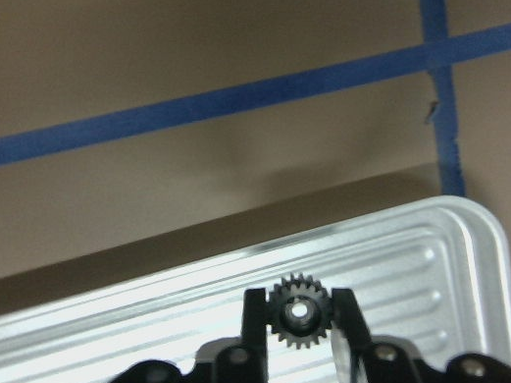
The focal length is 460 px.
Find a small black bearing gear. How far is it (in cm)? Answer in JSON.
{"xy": [300, 306], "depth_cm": 14.5}
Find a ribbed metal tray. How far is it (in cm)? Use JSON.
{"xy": [425, 264], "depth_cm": 19.2}
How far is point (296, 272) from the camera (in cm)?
18.7
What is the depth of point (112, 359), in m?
0.188
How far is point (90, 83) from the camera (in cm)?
16.8
